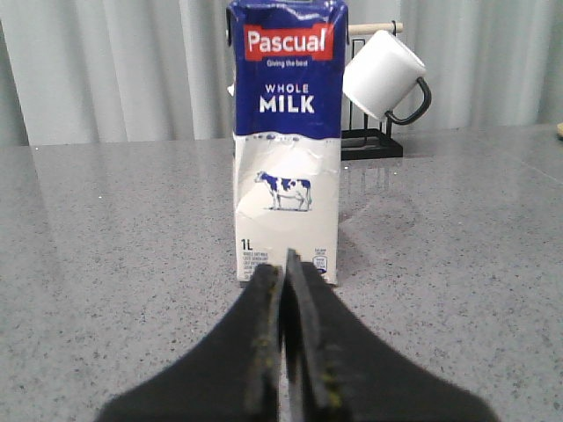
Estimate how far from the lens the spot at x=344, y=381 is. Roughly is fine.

Approximately 6 cm

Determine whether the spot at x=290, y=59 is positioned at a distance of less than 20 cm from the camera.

No

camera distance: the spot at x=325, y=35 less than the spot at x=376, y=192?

Yes

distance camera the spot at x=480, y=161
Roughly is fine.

Approximately 59 cm

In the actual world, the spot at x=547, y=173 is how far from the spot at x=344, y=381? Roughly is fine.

Approximately 56 cm

